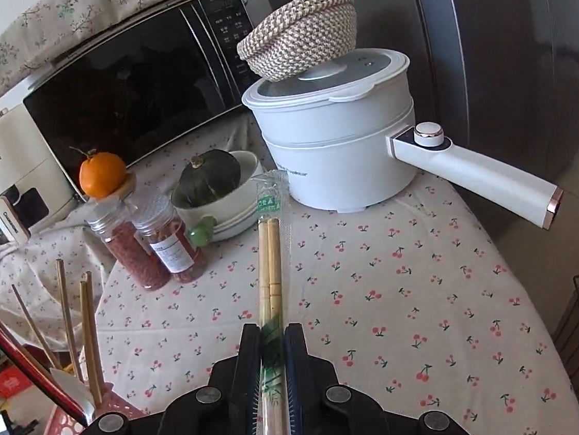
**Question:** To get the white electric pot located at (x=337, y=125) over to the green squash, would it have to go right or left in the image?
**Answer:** Left.

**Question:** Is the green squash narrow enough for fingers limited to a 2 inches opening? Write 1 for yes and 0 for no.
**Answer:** 0

